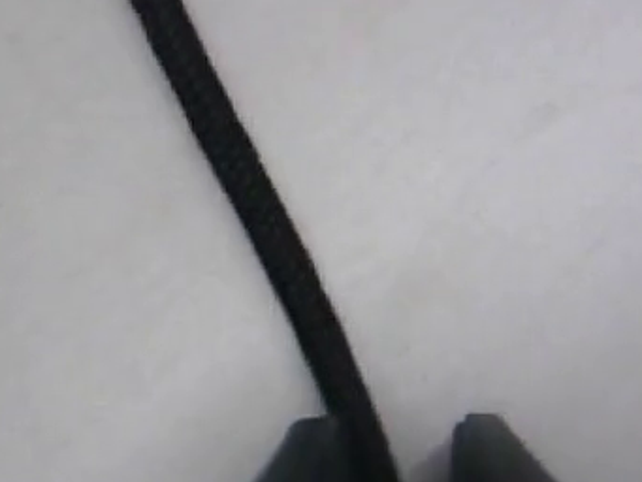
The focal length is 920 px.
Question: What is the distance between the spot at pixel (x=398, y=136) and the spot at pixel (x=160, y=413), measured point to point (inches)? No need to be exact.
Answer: 2 inches.

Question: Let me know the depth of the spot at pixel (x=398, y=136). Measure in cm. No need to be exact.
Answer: 14 centimeters.

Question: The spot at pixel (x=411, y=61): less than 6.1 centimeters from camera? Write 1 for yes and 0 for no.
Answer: 0

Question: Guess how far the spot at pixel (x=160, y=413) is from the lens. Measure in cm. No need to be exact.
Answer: 13 centimeters.

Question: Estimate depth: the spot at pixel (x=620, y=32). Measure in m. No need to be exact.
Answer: 0.14 meters.

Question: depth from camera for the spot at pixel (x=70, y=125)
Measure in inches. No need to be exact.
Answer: 6 inches.

